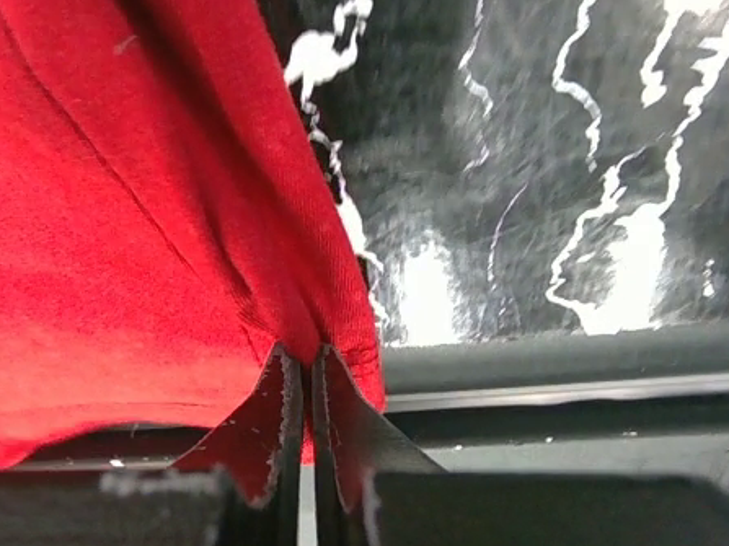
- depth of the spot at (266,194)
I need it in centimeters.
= 12.8
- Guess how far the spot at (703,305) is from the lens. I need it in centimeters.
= 16.1
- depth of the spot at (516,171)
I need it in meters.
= 0.135
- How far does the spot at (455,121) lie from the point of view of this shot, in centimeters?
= 12.8
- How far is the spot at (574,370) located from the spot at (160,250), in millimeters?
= 122
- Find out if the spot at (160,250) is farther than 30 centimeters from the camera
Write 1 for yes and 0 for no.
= 0
